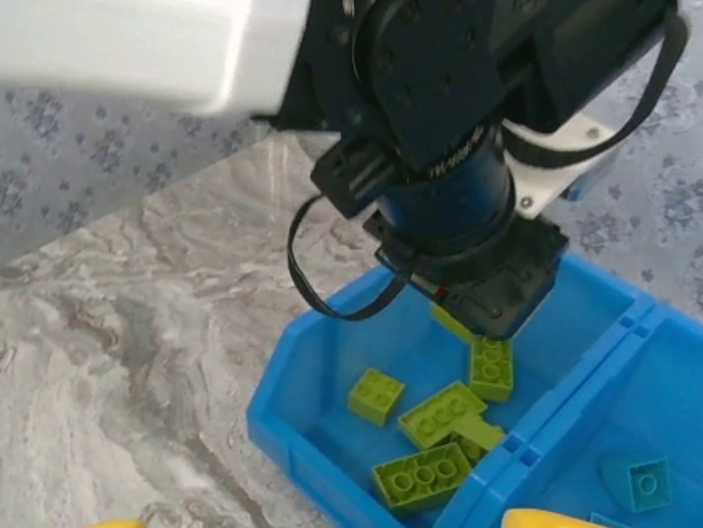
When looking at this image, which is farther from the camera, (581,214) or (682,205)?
(581,214)

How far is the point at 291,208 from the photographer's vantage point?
2.199 ft

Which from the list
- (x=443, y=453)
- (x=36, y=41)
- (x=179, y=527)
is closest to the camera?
(x=36, y=41)

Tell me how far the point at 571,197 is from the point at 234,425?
283 mm

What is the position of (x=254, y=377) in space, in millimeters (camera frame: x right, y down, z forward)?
(-77, 91, 495)

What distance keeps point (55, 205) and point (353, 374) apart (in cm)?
39.3

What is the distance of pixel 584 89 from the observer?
0.239 metres

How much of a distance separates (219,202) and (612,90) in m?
0.388

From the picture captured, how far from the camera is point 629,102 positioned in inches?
21.34

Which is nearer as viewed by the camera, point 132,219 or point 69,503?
point 69,503

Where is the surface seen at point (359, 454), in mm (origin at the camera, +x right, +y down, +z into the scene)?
(6, 137, 444)

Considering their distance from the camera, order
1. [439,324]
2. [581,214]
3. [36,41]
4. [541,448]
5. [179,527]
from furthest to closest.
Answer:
1. [581,214]
2. [439,324]
3. [179,527]
4. [541,448]
5. [36,41]

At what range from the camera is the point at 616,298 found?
0.438 metres

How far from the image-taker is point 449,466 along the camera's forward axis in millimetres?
421

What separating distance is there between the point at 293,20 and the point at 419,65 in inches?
1.63

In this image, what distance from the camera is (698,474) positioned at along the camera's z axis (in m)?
0.442

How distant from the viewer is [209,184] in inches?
27.31

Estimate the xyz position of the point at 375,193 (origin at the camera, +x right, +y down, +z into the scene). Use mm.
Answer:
(8, -25, 230)

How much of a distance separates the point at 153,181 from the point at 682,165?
1.808 feet

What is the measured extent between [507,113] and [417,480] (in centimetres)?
25.6

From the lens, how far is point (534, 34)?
0.221 metres

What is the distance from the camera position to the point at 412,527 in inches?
15.83

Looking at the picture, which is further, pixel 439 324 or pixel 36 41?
pixel 439 324
